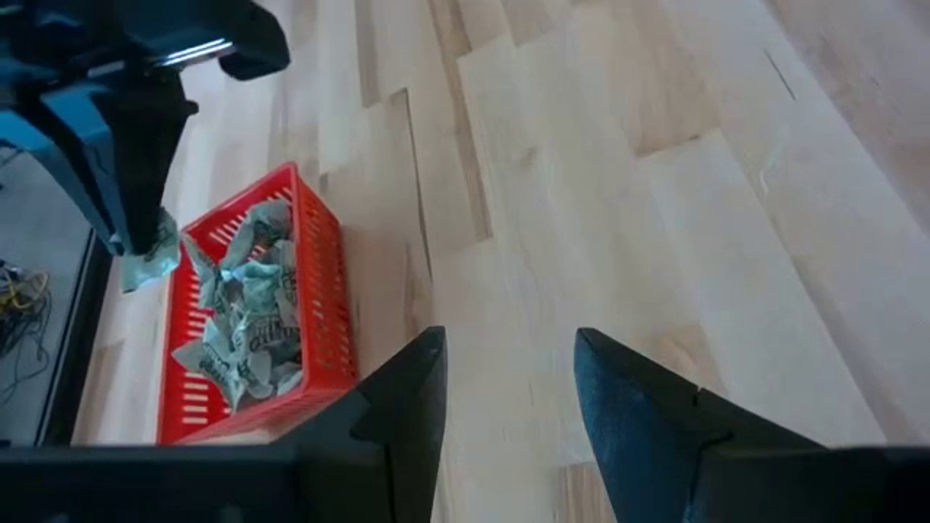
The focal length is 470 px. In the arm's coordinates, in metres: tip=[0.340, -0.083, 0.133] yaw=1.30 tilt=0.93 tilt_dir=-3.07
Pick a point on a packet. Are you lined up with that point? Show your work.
Packet: at (150, 265)
Going straight down, the gripper lands at: (608, 433)
Offset right in the image ~ -0.183 m
Offset up in the image ~ 0.071 m
Image right, in the arm's axes = (cos(yaw), sin(yaw)) = (cos(1.30), sin(1.30)) = (0.267, 0.964)
Image up, in the arm's axes = (-sin(yaw), cos(yaw)) = (-0.964, 0.267)
Move = offset right * image right + offset up * image up = -0.183 * (0.267, 0.964) + 0.071 * (-0.964, 0.267) = (-0.117, -0.157) m
Target = tip + move = (0.340, -0.083) + (-0.117, -0.157) = (0.223, -0.240) m
Length of the move = sqrt((-0.117)**2 + (-0.157)**2) = 0.196 m
Lined up (within 0.02 m)? 0.196 >= 0.02, so no
